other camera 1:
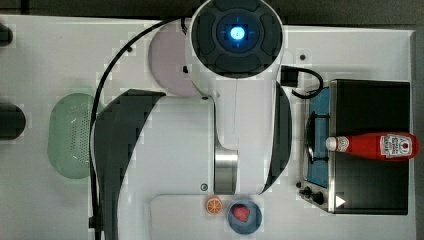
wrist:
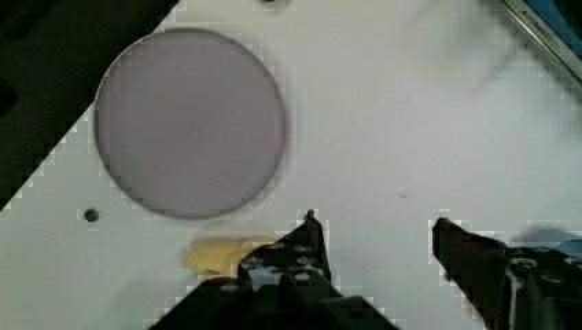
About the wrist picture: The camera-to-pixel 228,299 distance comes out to 4 in.
